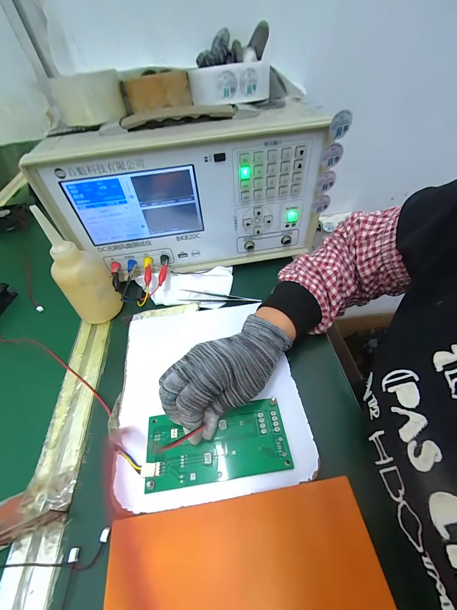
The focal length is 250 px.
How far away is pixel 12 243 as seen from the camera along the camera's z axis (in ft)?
1.889

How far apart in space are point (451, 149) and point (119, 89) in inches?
23.04

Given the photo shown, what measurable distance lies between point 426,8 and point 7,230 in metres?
0.776

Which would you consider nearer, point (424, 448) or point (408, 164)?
point (424, 448)

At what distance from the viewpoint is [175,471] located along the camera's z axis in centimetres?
23.2

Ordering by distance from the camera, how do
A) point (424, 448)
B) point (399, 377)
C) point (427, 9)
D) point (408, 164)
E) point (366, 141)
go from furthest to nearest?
point (408, 164)
point (366, 141)
point (427, 9)
point (399, 377)
point (424, 448)

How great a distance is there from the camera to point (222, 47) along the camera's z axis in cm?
33.4

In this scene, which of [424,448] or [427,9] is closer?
[424,448]

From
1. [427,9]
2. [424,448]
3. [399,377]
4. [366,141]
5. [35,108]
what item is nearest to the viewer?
[424,448]

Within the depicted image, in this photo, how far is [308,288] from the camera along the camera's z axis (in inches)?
11.86

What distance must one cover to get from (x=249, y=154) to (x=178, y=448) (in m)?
0.330

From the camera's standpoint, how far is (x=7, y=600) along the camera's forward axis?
0.652ft

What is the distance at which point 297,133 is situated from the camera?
0.287m

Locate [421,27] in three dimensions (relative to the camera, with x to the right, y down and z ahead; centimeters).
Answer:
(21.4, -30.7, 28.0)

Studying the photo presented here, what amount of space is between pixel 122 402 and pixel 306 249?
343mm

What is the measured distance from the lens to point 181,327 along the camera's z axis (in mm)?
349

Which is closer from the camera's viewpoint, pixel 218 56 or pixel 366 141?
pixel 218 56

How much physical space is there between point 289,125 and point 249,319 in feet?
0.720

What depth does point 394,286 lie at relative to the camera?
29.6 cm

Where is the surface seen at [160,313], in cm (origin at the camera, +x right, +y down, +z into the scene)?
(-9.8, 1.3, 36.8)

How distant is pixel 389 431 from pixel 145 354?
10.57 inches

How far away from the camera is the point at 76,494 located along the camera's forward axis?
24.1 centimetres

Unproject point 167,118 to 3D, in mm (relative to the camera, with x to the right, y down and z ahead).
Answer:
(-74, -224, 303)
